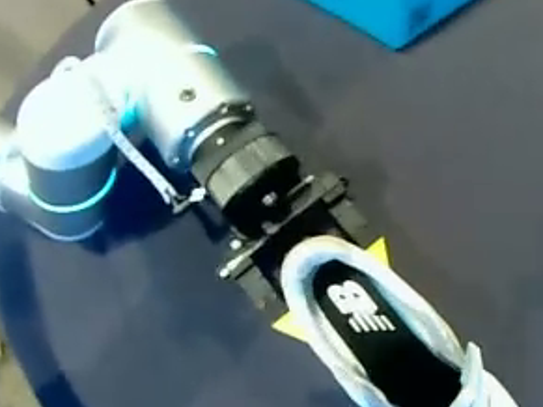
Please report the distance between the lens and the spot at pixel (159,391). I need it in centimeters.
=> about 37.7 centimeters
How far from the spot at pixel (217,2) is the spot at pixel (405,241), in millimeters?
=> about 465 millimeters
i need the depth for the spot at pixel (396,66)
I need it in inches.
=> about 17.0 inches
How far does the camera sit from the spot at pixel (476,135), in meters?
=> about 0.376 meters
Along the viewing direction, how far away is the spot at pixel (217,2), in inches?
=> about 22.1 inches
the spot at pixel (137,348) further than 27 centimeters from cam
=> yes
